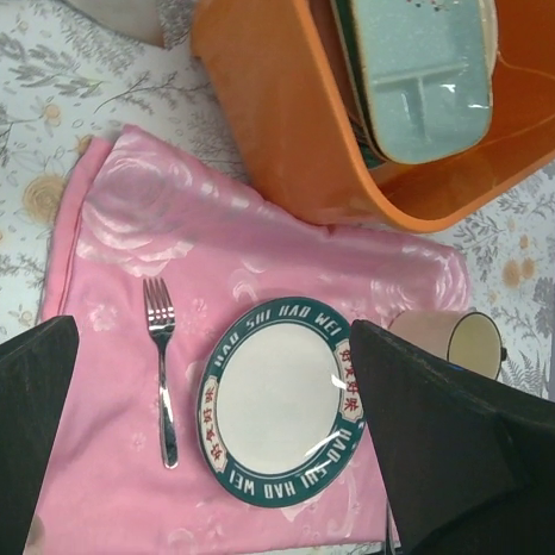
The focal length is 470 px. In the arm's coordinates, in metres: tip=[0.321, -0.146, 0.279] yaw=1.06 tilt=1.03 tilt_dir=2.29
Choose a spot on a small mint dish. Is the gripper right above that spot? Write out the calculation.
Small mint dish: pixel (413, 36)
Where the gripper would land: (59, 313)
Error right in the image ~ 0.268 m
Error up in the image ~ 0.241 m
Image right, in the arm's axes = (cos(yaw), sin(yaw)) = (cos(1.06), sin(1.06)) = (0.489, 0.872)
Image up, in the arm's axes = (-sin(yaw), cos(yaw)) = (-0.872, 0.489)
Move = error right * image right + error up * image up = 0.268 * (0.489, 0.872) + 0.241 * (-0.872, 0.489) = (-0.079, 0.352) m
Target = tip + move = (0.321, -0.146) + (-0.079, 0.352) = (0.242, 0.206) m
Distance to move = sqrt((-0.079)**2 + 0.352**2) = 0.361 m
Lined up (within 0.02 m)? 0.361 >= 0.02, so no
